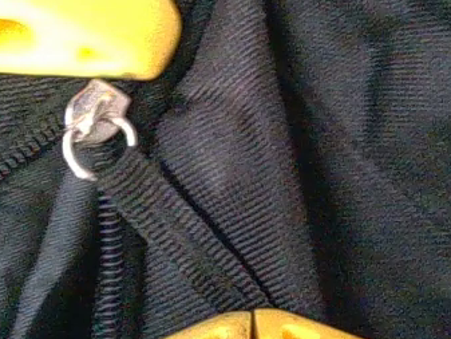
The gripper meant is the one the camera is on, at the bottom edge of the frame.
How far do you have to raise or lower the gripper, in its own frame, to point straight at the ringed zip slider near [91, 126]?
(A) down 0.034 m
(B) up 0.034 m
B
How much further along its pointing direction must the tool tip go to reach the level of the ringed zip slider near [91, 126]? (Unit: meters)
0.015 m
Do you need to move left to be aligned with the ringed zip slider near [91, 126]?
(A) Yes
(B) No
A
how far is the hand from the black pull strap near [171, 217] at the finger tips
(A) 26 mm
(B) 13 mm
A
